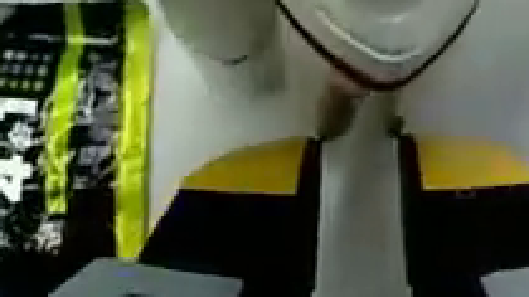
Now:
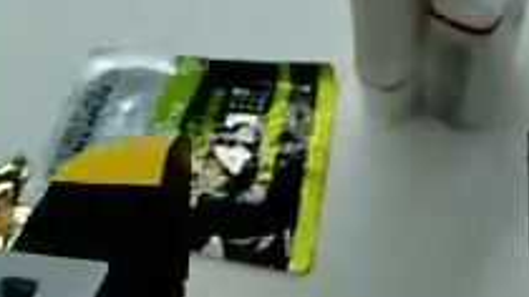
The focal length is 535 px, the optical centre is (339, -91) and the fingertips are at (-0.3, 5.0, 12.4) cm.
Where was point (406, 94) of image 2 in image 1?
[263, 65]
